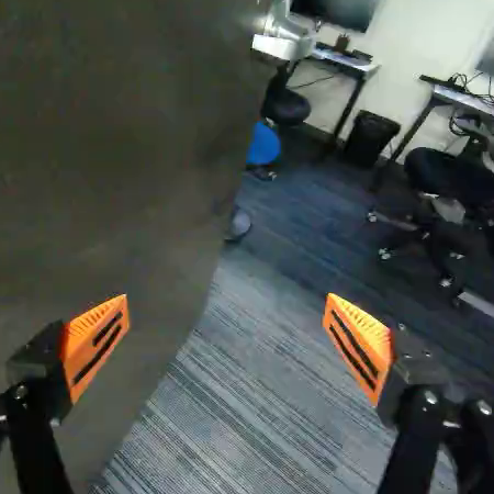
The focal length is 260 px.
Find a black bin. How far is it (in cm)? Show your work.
Position in the image: (370, 139)
Edge pixels: (350, 133), (384, 147)
Size in pixels = sqrt((384 - 350)^2 + (147 - 133)^2) = 37 px
Physical size: about 31.3 cm
Depth = focal length * physical size / size in pixels = 260 * 31.3 / 37 = 219.9 cm
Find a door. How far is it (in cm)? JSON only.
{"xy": [57, 133], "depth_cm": 16.4}
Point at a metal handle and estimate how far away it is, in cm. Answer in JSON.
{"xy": [287, 29], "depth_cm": 34.9}
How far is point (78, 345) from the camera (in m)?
0.130
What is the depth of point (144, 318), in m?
0.483
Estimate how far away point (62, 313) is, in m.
0.255
